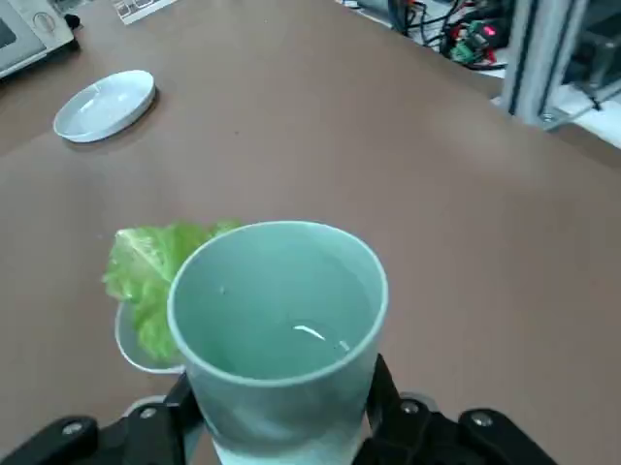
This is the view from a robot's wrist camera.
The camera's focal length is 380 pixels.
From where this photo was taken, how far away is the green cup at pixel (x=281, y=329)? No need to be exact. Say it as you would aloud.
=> Seventeen centimetres.
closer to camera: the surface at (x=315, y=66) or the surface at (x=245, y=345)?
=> The surface at (x=245, y=345).
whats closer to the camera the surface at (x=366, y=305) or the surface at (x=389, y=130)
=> The surface at (x=366, y=305).
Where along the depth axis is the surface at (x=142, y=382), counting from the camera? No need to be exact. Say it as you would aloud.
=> Thirty-three centimetres.
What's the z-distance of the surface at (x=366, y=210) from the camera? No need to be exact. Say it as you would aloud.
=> Thirty-nine centimetres.
